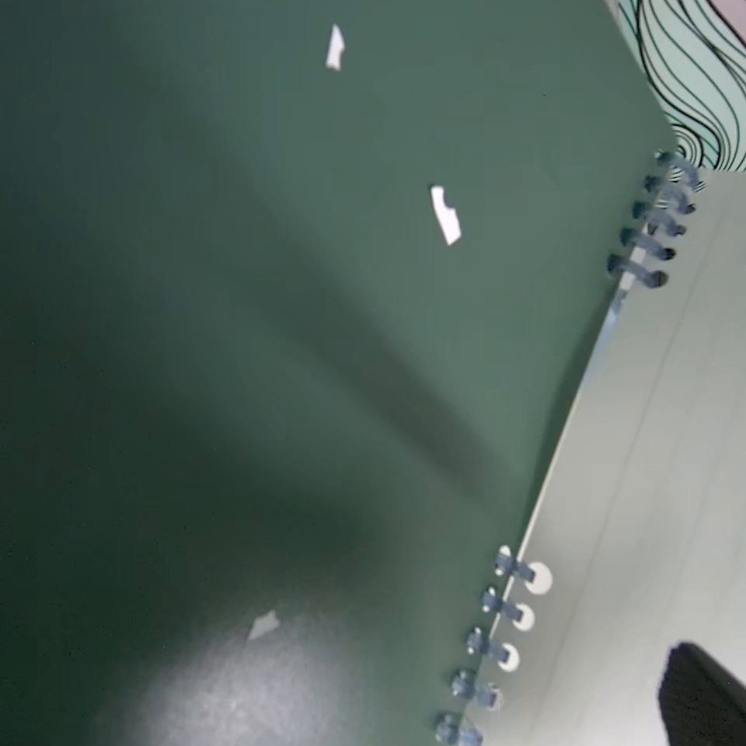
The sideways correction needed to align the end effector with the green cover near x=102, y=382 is 4.3 cm to the left.
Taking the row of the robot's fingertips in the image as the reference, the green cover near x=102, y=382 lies above it.
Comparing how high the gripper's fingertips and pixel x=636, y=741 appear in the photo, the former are higher.
